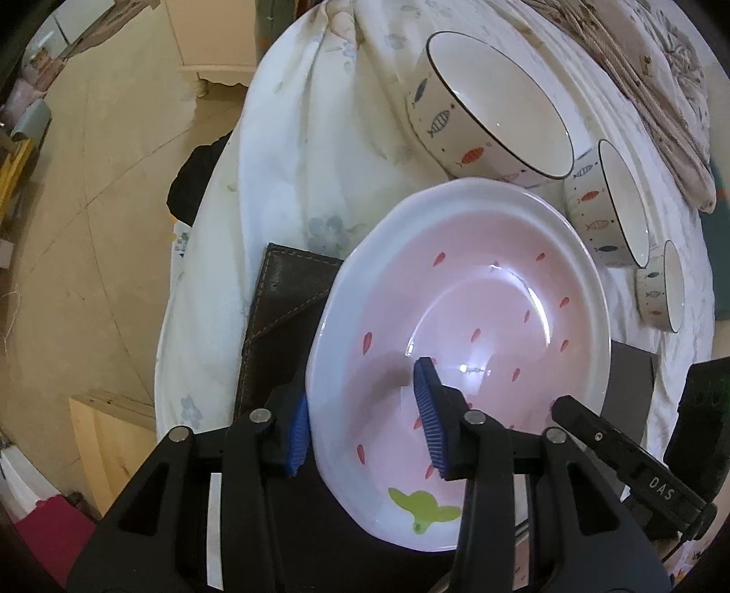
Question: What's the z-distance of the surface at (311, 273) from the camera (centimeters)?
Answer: About 12.6 cm.

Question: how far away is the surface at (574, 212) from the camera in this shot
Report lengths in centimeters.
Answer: 16.9 cm, roughly.

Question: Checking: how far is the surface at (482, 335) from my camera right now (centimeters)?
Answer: Close to 14.0 cm.

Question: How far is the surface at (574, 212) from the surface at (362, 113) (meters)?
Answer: roughly 0.172 m

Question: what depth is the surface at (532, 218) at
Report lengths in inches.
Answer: The depth is 5.1 in.

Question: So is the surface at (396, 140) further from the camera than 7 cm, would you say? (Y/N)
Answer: Y.

